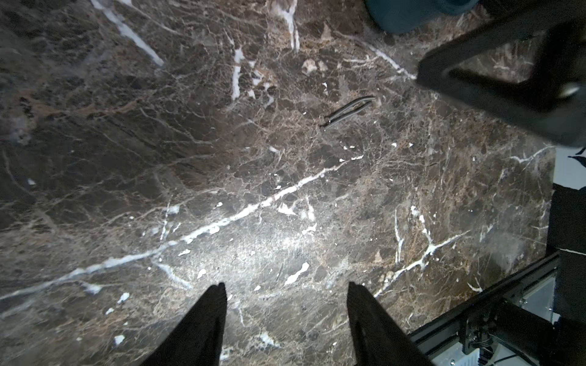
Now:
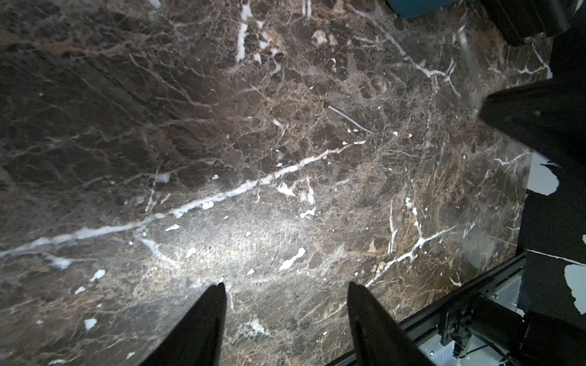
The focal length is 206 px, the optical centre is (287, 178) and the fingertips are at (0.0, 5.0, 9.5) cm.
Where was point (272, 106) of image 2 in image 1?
[268, 135]
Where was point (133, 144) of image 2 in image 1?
[147, 183]
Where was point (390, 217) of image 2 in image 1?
[395, 226]
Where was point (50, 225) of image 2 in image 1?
[84, 258]
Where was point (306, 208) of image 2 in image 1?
[307, 225]
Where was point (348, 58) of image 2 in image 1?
[339, 80]
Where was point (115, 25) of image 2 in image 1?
[127, 86]
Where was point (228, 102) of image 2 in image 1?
[227, 137]
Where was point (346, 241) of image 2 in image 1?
[350, 253]
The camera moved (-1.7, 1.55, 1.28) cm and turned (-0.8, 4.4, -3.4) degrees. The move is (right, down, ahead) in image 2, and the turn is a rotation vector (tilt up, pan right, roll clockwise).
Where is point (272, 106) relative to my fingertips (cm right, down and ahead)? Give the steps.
Match in image 1: (268, 135)
Lens distortion: small, but non-square pixels can throw off triangulation
Estimated depth ≈ 17.2 cm
Right of the camera ≈ -1.3 cm
Down from the camera ≈ -5.6 cm
Offset = (right, down, depth) − fingertips = (-1.3, -5.6, 17.2) − (0.0, 5.0, 9.5) = (-1.3, -10.6, 7.7) cm
Would closing now pinch that exact spot? no
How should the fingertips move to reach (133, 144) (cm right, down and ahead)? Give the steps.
Match in image 1: (147, 183)
Lens distortion: small, but non-square pixels can throw off triangulation
Estimated depth ≈ 13.2 cm
Right of the camera ≈ -9.9 cm
Down from the camera ≈ -2.0 cm
Offset = (right, down, depth) − fingertips = (-9.9, -2.0, 13.2) − (0.0, 5.0, 9.5) = (-9.9, -7.0, 3.7) cm
Would closing now pinch that exact spot? no
